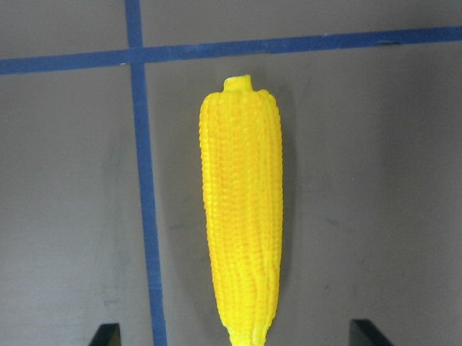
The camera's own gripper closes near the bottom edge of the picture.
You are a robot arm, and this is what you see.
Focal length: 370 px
In the tool frame, what is the left/right and up/down move toward the corn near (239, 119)?
8 millimeters right and 97 millimeters up

How far past the fingertips, in the pointing direction, is the corn?
67 millimeters

